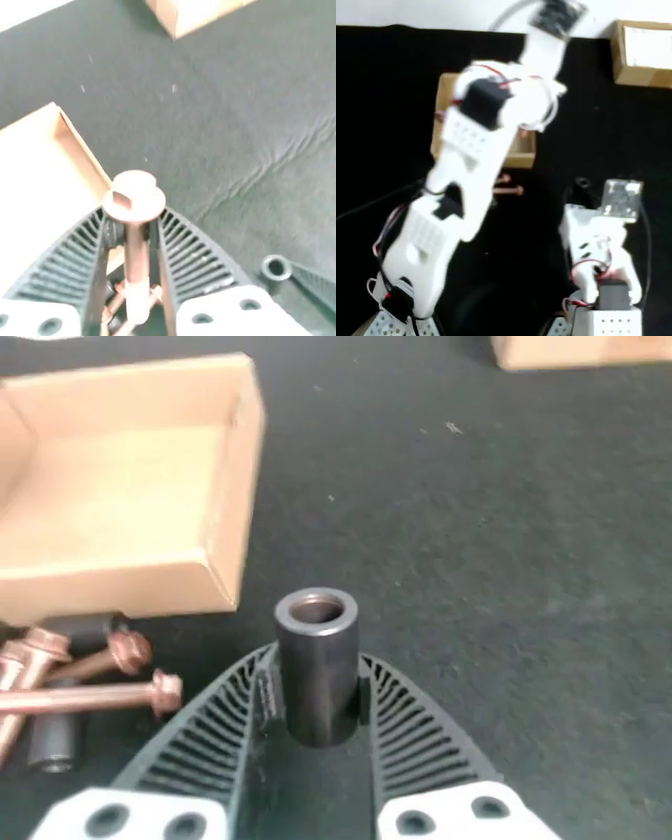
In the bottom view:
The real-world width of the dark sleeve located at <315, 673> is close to 2.0 centimetres.
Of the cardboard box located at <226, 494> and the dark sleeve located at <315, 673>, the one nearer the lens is the dark sleeve.
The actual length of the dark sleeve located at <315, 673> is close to 4.5 centimetres.
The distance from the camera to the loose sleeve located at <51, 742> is 18.3 centimetres.
